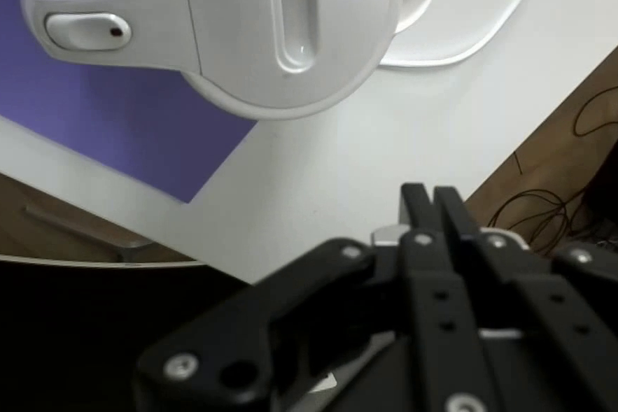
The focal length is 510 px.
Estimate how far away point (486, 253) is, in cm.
12.2
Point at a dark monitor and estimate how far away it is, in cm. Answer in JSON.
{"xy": [51, 336], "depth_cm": 103.0}
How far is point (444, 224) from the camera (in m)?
0.14
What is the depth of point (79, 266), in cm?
121.1
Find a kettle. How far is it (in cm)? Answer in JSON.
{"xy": [337, 13], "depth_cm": 24.9}
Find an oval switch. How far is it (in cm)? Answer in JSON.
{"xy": [89, 32], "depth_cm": 22.5}
